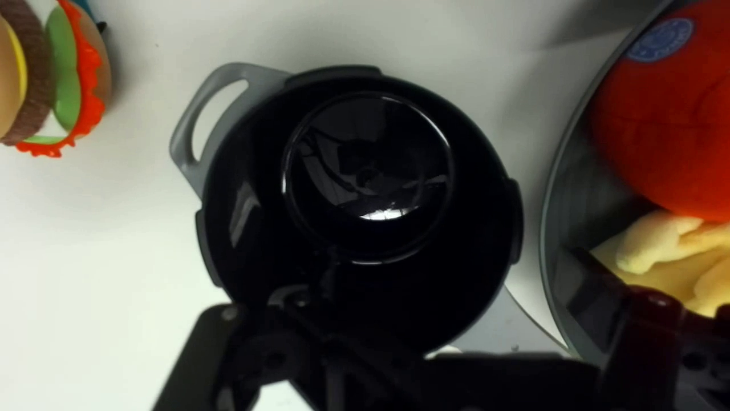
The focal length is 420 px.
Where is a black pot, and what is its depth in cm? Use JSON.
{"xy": [419, 263], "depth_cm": 20.8}
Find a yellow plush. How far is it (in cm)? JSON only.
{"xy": [668, 256], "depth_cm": 16.5}
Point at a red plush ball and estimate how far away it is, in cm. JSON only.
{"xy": [660, 107], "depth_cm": 14.8}
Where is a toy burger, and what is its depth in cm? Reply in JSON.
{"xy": [54, 59], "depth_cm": 17.5}
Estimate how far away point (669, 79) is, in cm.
14.7
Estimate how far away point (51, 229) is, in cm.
24.9
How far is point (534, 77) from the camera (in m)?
0.202
